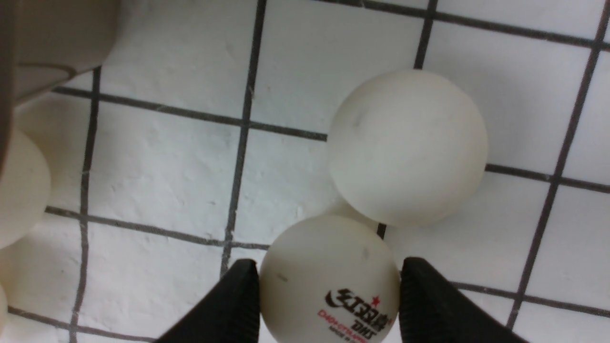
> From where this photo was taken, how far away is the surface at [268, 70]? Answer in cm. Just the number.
13.1
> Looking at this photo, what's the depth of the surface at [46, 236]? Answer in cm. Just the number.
14.6
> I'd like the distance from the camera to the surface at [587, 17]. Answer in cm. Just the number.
12.4
